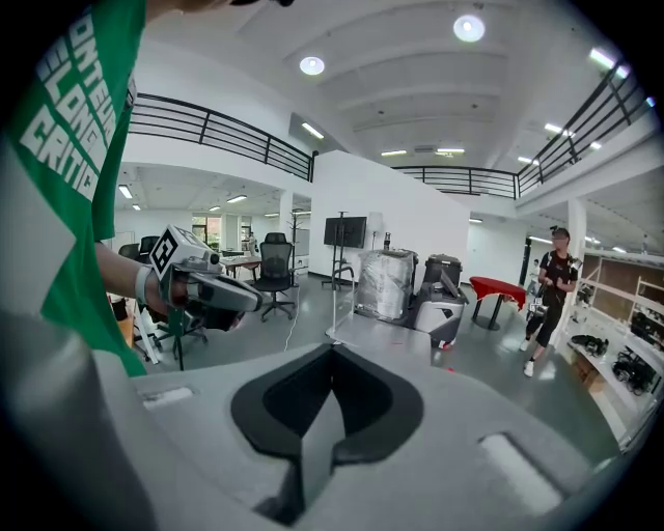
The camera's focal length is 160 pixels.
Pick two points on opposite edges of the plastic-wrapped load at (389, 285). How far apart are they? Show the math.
True span ~ 68.2 cm
Endpoints: (358, 283), (411, 287)
Apparent span = sqrt((411 - 358)**2 + (287 - 283)**2) = 53 px
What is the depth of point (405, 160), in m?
6.339
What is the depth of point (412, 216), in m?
2.971
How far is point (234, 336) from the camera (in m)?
1.598
